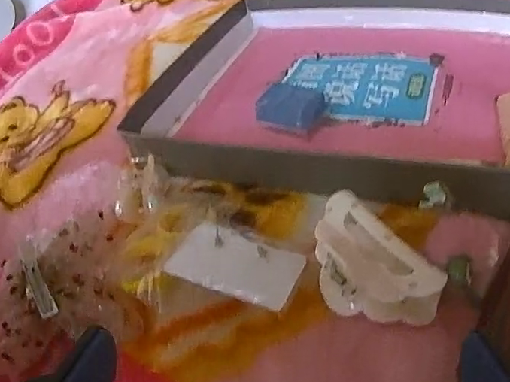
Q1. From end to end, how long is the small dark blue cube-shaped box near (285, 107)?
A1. 48 mm

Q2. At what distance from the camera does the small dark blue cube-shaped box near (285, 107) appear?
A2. 312 mm

